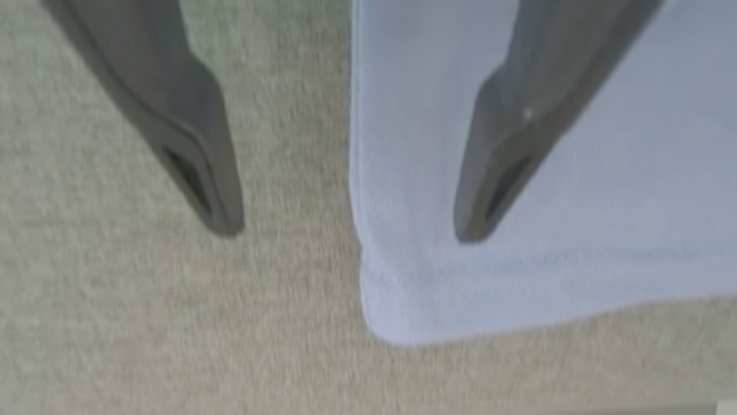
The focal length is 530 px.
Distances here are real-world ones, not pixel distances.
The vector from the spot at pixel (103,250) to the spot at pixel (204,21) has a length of 0.061 metres.
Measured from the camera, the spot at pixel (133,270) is 0.135 metres away.
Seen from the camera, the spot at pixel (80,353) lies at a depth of 0.139 metres.
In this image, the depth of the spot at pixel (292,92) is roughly 0.126 metres.
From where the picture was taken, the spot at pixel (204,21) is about 0.133 metres away.
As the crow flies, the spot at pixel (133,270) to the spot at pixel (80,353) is 0.030 metres.
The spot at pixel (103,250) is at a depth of 0.133 metres.
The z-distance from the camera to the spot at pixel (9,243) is 0.131 metres.
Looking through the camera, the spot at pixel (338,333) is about 0.140 metres away.
